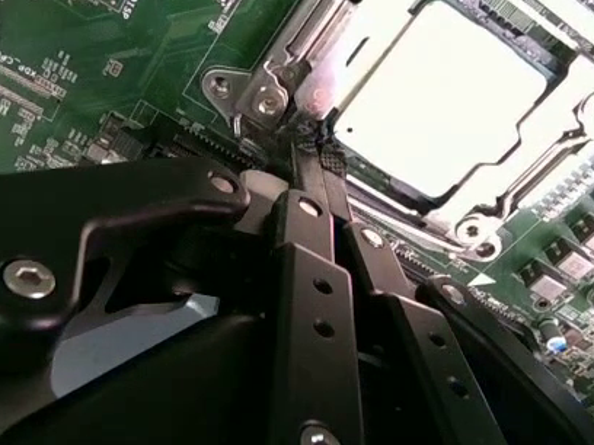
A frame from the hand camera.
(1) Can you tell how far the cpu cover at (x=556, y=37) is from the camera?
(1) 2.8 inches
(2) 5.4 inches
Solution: 2
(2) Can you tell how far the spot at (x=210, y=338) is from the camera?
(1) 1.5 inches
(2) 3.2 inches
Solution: 2
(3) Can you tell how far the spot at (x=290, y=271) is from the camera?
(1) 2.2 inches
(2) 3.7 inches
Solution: 2
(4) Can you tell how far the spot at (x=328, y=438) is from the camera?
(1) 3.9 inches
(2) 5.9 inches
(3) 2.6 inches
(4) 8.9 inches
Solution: 3
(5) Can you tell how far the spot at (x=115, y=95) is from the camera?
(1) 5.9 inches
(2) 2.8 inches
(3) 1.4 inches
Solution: 1
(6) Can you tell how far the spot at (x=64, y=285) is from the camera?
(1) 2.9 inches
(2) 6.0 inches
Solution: 1
